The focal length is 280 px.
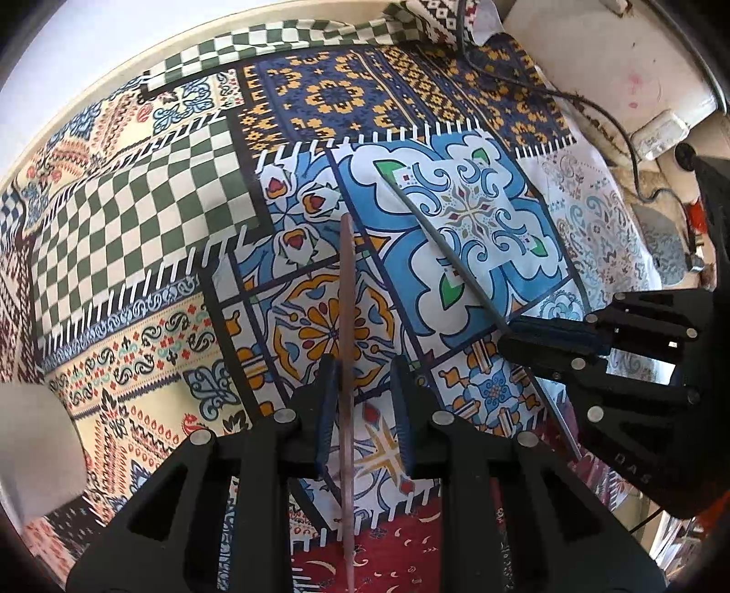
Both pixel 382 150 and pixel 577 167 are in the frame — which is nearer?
pixel 382 150

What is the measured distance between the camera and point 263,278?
121mm

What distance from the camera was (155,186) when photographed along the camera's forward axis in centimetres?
11.7

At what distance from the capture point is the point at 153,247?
113mm

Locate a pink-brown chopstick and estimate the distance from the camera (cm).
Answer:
[347,329], 12.1 cm

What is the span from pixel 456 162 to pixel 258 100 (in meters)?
0.133

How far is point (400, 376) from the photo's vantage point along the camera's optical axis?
104mm

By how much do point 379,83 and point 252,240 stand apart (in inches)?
5.64

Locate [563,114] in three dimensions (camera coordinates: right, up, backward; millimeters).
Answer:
(173, 157, -161)

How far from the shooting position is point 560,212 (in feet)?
0.526

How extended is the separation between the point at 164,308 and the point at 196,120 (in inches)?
4.76

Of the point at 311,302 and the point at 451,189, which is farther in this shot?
the point at 451,189

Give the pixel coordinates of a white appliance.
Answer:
[616,55]

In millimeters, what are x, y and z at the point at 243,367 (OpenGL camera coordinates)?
(-54, -32, -112)

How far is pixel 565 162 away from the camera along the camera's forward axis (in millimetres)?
168

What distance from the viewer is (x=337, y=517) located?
10.4 centimetres

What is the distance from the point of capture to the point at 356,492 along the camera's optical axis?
10.8 centimetres

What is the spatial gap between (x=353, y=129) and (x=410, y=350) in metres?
0.127
